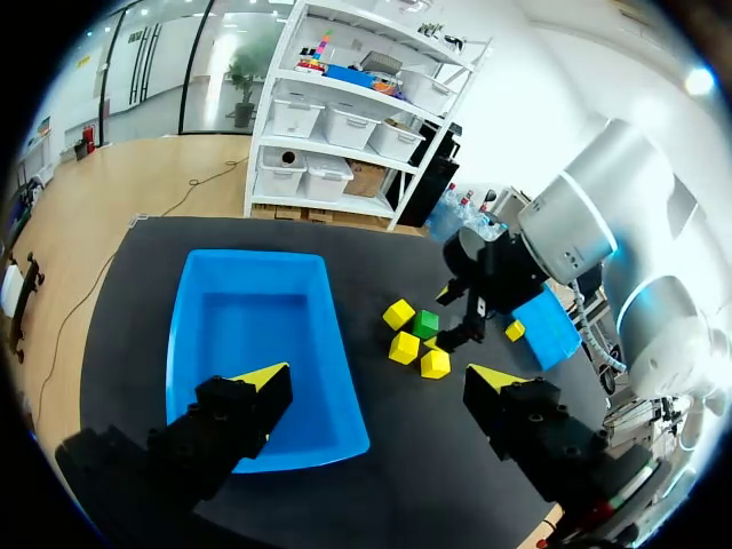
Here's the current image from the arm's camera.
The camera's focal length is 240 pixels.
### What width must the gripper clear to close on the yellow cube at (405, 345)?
3.7 centimetres

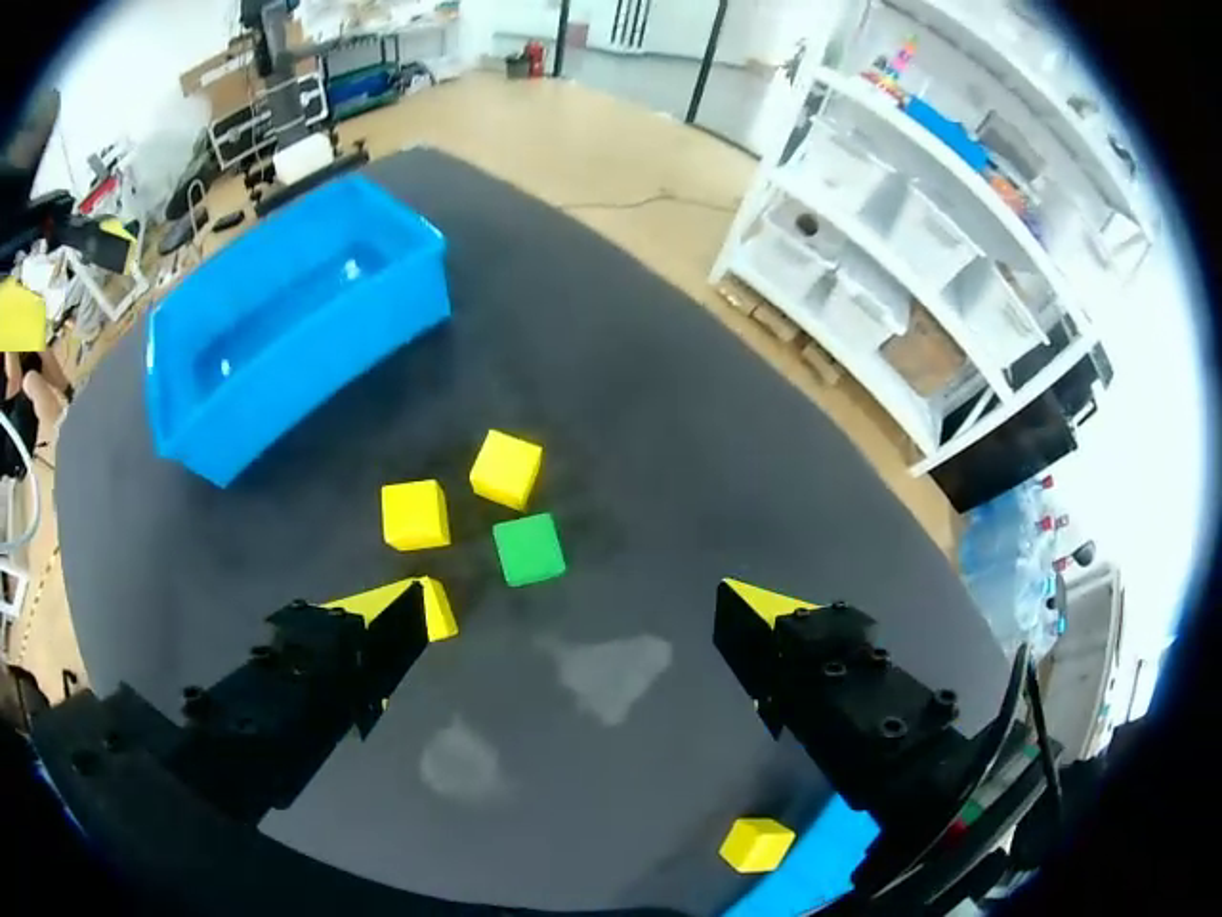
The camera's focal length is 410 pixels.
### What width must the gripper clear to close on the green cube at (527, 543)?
2.8 centimetres

